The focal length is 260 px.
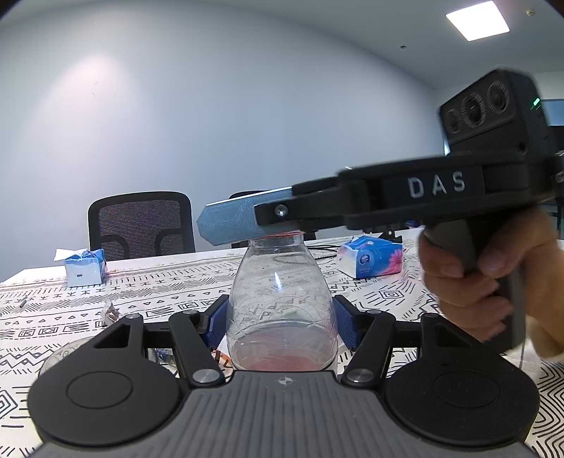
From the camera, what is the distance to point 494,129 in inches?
4.25

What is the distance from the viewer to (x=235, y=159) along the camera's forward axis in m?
1.830

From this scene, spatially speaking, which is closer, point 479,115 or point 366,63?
point 479,115

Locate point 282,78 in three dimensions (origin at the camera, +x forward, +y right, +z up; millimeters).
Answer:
(1954, -6, 1394)

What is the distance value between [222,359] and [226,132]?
180.0 cm

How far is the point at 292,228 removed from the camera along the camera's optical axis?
0.116 m

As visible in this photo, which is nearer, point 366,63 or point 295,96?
point 295,96

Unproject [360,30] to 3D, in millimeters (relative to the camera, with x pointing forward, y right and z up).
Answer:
(2125, 860, 2349)

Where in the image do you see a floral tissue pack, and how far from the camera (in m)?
[370, 260], 0.594 m

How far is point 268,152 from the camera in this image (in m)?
1.938

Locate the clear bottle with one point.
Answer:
(282, 303)

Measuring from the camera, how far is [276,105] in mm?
1944

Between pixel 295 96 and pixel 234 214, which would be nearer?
pixel 234 214

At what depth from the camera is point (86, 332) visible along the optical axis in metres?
0.307

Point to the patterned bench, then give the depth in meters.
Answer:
(158,296), 0.498 meters

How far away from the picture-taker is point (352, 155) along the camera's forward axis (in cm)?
231.5

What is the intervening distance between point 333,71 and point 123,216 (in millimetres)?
2349

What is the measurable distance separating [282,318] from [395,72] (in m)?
3.744

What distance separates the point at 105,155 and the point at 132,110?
1.218ft

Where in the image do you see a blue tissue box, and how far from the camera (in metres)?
(86, 266), 0.530 metres

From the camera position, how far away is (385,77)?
101.82 inches
